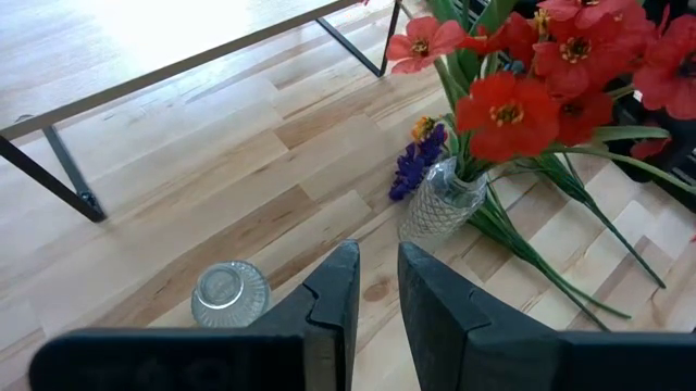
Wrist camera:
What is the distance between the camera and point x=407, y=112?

19.3 in

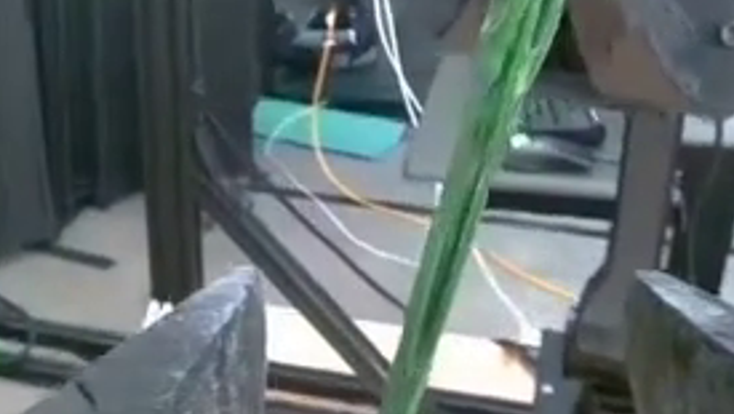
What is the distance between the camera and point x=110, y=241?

111.5 in

